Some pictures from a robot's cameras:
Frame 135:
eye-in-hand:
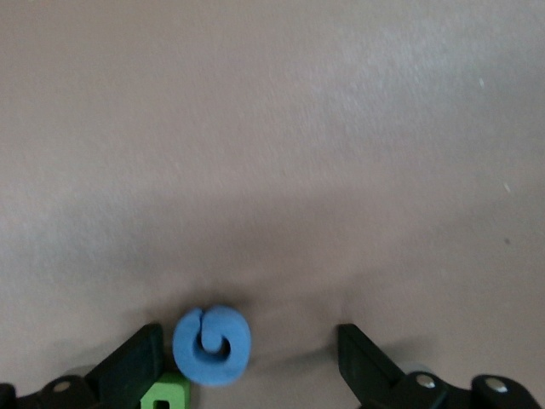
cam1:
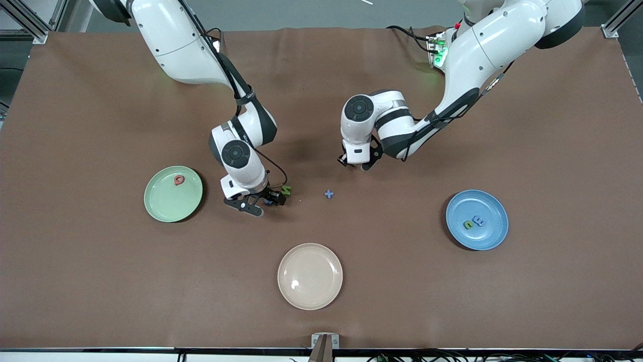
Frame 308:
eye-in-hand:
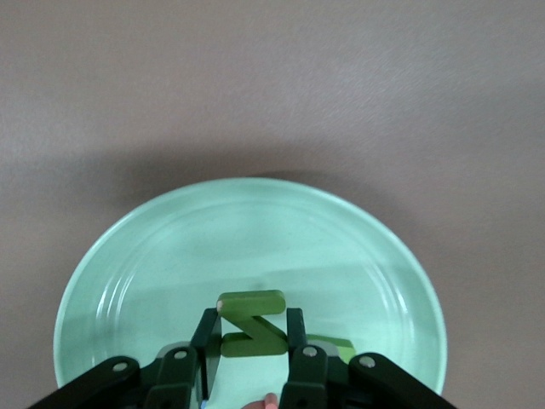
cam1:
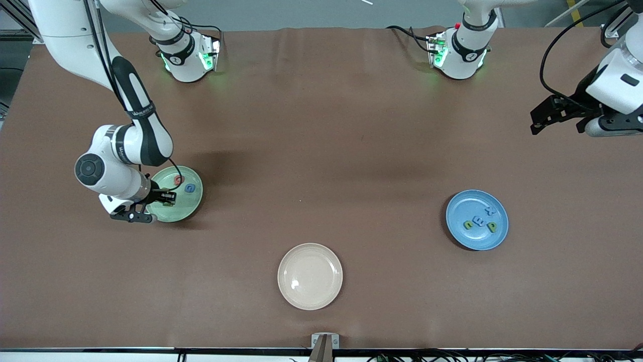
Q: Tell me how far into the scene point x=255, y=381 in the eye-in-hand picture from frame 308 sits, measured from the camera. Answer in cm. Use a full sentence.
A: Point x=255, y=381 in the eye-in-hand picture from frame 308 lies at roughly 19.1 cm from the camera.
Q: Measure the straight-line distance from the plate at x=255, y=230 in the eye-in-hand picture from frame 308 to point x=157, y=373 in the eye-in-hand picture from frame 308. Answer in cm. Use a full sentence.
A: The direct distance between the plate at x=255, y=230 in the eye-in-hand picture from frame 308 and point x=157, y=373 in the eye-in-hand picture from frame 308 works out to 8.2 cm.
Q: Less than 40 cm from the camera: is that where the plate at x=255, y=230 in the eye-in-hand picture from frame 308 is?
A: yep
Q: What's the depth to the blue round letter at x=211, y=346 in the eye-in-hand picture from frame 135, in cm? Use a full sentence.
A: Judging by eye, the blue round letter at x=211, y=346 in the eye-in-hand picture from frame 135 is 13.2 cm from the camera.
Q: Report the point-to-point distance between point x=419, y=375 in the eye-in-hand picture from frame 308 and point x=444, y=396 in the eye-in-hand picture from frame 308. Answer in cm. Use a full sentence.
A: The distance from point x=419, y=375 in the eye-in-hand picture from frame 308 to point x=444, y=396 in the eye-in-hand picture from frame 308 is 4.1 cm.
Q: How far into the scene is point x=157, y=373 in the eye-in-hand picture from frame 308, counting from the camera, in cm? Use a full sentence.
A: The distance from the camera to point x=157, y=373 in the eye-in-hand picture from frame 308 is 11.0 cm.
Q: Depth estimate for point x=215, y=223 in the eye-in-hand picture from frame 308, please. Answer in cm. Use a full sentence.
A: Looking through the camera, point x=215, y=223 in the eye-in-hand picture from frame 308 is about 17.1 cm away.
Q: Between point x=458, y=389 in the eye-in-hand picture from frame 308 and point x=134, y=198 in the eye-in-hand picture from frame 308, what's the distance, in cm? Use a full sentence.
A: The actual distance between point x=458, y=389 in the eye-in-hand picture from frame 308 and point x=134, y=198 in the eye-in-hand picture from frame 308 is close to 21.8 cm.
